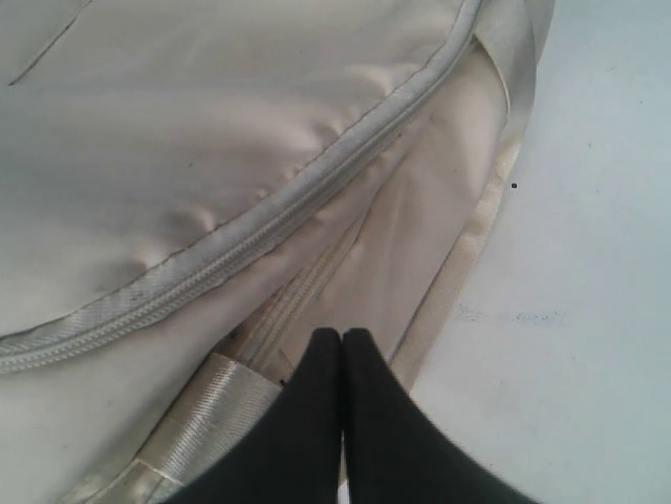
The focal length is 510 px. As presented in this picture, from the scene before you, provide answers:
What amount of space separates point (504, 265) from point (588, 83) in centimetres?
18.4

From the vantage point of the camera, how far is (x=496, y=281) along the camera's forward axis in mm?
363

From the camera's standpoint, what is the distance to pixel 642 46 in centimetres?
45.0

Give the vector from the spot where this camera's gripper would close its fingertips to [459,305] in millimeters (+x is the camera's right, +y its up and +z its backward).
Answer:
(85, -20, -236)

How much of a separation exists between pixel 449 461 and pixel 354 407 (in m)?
0.020

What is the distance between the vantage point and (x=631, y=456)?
12.60 inches

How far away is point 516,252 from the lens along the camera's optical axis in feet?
1.220

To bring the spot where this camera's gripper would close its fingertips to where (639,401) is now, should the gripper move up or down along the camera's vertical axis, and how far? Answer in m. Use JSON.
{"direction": "down", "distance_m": 0.078}

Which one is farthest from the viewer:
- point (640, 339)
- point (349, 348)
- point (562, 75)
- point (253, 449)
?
point (562, 75)

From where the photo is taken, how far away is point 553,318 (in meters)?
0.353

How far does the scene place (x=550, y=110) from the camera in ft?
1.382

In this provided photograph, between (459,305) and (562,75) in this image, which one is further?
(562,75)

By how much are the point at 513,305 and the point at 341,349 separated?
0.281 meters

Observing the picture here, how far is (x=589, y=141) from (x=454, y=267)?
16.9 centimetres

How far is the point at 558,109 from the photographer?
0.422 m

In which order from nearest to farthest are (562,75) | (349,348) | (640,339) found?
1. (349,348)
2. (640,339)
3. (562,75)

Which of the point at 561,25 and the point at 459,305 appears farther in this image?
the point at 561,25

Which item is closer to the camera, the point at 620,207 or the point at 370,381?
the point at 370,381

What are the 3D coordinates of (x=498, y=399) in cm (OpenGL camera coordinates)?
(10.5, -10.9, -33.1)

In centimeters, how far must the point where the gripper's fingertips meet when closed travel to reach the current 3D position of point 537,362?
26.4

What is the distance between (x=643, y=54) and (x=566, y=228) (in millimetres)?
189

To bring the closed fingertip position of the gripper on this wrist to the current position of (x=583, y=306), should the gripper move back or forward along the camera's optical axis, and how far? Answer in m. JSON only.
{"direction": "forward", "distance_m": 0.238}

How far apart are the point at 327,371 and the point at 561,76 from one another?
1.378 ft

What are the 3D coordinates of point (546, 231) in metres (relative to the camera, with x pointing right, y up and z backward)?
(0.155, -0.002, -0.379)

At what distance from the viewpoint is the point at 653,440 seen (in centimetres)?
32.4

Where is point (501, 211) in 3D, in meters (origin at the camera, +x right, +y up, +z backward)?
(0.124, 0.013, -0.384)

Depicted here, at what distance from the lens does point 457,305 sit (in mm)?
355
